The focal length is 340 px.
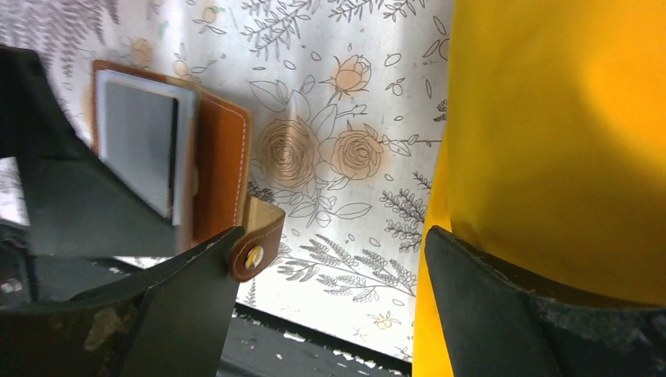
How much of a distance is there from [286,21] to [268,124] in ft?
0.177

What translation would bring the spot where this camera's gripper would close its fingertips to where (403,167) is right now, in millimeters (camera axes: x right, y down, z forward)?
(34, -31, 21)

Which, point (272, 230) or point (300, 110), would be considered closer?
point (272, 230)

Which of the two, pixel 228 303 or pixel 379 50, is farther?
pixel 379 50

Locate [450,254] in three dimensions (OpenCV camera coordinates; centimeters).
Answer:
(3.9, 2.1, 11.6)

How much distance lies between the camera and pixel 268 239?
0.492 ft

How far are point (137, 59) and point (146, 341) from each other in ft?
0.662

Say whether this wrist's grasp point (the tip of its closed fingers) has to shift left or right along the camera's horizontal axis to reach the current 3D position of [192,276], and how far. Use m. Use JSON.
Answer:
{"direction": "left", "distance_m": 0.040}

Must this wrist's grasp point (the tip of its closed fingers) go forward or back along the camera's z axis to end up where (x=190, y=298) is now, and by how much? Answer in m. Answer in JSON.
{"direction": "back", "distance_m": 0.055}

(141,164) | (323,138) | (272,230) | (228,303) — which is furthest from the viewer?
(141,164)

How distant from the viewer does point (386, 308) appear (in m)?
0.192

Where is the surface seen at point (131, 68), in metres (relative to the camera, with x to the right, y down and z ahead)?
(-0.132, -0.079, 0.216)

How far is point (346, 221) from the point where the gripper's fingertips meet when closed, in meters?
0.039

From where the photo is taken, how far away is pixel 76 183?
163 millimetres

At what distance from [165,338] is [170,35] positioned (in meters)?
0.185

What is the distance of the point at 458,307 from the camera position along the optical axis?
0.109 metres

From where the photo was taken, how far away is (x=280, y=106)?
0.186 metres

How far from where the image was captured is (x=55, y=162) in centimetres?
15.8

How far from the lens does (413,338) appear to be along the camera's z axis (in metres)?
0.184

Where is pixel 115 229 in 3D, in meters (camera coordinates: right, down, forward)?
(-0.114, 0.019, 0.175)

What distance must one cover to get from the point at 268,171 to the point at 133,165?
92mm

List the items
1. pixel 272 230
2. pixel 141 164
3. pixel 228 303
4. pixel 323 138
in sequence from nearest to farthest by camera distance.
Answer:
pixel 228 303, pixel 272 230, pixel 323 138, pixel 141 164

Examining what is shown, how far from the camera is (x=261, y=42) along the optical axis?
18.1 centimetres

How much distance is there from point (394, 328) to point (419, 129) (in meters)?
0.112

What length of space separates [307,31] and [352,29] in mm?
24

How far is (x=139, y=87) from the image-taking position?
0.661 feet

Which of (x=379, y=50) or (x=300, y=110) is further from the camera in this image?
(x=300, y=110)
